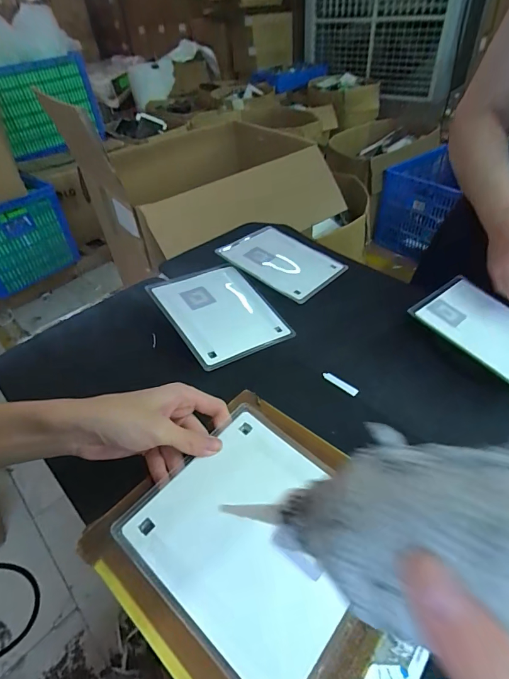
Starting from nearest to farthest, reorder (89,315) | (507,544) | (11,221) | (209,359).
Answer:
(507,544) → (209,359) → (89,315) → (11,221)

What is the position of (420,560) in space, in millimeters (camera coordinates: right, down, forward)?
(57, 76, 127)

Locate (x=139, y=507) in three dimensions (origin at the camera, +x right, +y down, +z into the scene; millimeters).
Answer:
(-92, 134, 296)

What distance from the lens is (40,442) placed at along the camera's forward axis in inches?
11.69

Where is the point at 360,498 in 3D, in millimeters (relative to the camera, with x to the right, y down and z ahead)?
(42, 63, 147)

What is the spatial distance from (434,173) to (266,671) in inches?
83.74

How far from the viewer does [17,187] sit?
150.6 cm

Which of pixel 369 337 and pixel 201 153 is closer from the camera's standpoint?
pixel 369 337

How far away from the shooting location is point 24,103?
1.737 m

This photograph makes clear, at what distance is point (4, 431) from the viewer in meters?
0.291

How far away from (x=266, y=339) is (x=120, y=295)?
0.286 meters

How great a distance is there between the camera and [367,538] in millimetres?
139

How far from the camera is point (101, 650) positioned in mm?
851

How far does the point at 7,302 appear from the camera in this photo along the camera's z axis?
5.601ft

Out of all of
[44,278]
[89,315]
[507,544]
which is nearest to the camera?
[507,544]

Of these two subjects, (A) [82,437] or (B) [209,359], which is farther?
(B) [209,359]

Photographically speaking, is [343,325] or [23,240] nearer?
[343,325]

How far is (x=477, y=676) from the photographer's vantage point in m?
0.102

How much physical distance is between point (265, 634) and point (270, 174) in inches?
31.04

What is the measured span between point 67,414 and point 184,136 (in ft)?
3.302

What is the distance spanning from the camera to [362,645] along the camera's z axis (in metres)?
0.234

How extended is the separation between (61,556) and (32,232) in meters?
1.326

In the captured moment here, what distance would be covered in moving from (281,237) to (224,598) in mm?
539
